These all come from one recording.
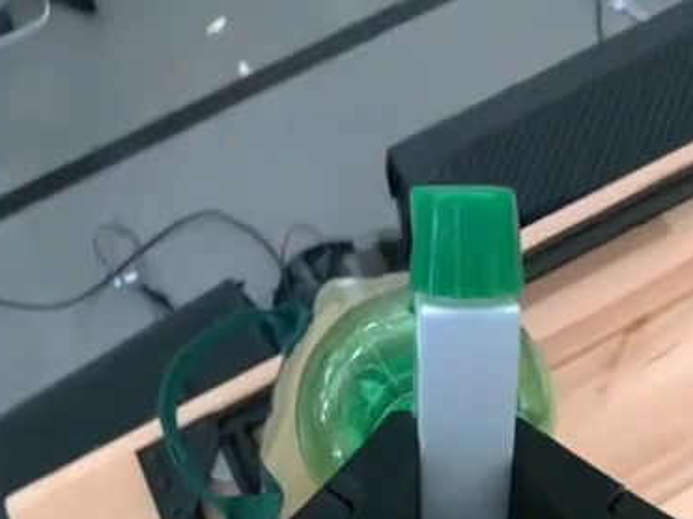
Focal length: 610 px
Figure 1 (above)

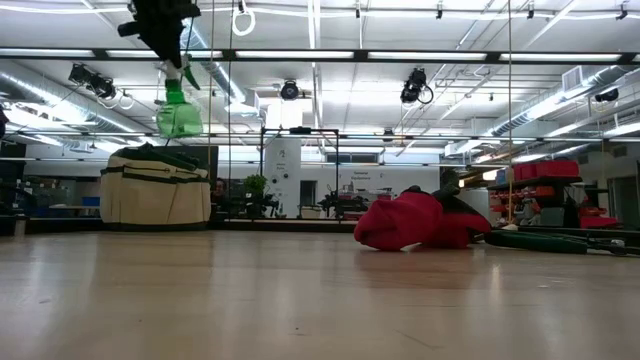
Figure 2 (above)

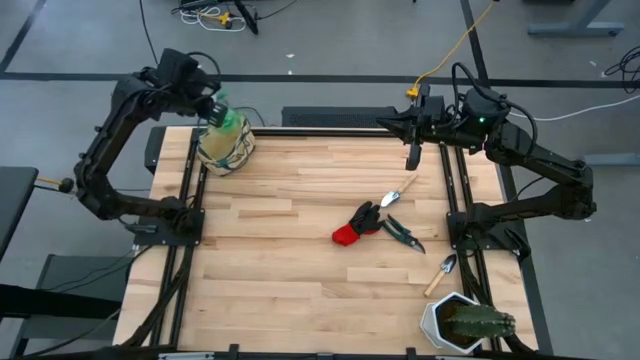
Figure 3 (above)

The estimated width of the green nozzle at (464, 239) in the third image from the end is 15 millimeters.
